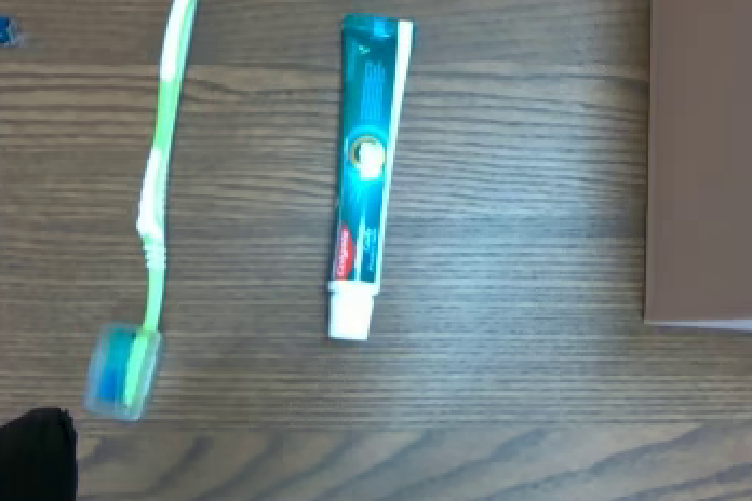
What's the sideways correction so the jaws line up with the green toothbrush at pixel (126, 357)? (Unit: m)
left 0.118
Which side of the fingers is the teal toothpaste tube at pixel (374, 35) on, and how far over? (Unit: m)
left 0.022
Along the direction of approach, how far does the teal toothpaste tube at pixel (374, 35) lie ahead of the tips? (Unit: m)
0.246
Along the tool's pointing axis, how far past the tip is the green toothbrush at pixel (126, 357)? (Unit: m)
0.150
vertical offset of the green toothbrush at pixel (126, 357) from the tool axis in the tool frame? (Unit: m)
down 0.108
